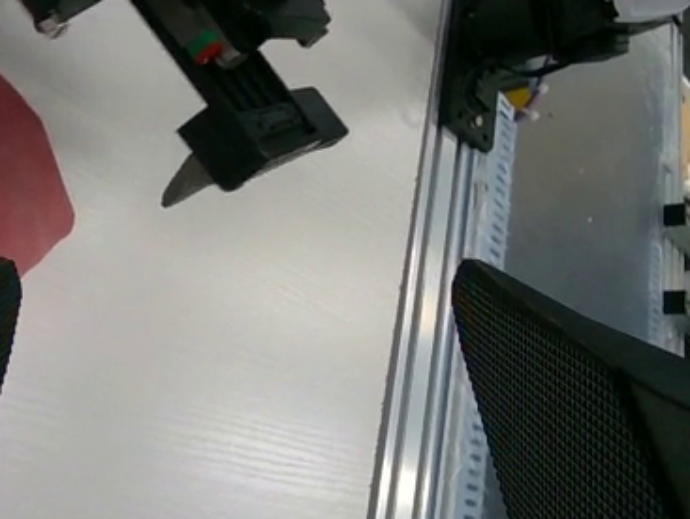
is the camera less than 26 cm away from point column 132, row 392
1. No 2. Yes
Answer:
1.
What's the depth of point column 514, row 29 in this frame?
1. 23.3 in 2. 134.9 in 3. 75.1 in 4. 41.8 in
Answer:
1.
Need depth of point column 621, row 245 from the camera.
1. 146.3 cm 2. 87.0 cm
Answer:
2.
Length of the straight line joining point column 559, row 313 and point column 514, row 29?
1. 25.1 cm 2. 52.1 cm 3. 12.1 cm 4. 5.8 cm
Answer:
2.
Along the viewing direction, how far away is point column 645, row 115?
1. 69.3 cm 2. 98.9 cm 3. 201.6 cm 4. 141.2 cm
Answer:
2.
